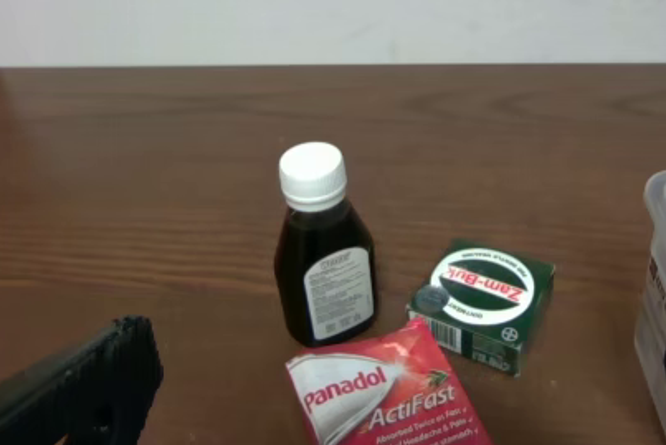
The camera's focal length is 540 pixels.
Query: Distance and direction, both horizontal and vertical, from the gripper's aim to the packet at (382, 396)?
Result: left: 0.7 cm, down: 12.1 cm
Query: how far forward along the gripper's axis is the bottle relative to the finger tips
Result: 13.8 cm
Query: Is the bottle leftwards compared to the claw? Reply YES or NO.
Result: YES
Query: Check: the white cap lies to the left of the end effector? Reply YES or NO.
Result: YES
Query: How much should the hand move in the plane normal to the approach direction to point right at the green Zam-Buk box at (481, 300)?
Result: right: 4.3 cm, down: 12.2 cm
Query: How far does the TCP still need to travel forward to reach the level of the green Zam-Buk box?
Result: 14.8 cm
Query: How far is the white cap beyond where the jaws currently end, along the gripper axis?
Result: 14.3 cm
